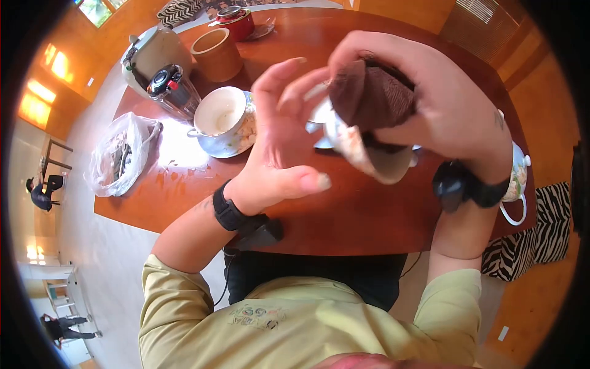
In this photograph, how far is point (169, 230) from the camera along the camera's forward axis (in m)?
0.241

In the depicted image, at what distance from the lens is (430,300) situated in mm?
202

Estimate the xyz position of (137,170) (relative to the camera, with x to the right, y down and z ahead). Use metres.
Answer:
(-0.383, -0.044, 0.332)

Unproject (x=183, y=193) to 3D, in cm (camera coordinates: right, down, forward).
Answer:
(-23.3, 0.8, 33.8)

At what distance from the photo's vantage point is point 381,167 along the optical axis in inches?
6.30

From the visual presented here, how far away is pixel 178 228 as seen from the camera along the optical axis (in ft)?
0.777

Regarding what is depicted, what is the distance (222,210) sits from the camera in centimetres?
21.3

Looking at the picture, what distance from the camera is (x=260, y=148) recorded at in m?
0.171

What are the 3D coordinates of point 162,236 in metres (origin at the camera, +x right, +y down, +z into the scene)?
(-0.218, 0.076, 0.243)

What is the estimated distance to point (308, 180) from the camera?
12.5 centimetres

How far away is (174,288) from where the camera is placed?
21.0cm

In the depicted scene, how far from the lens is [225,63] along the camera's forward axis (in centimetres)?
32.8
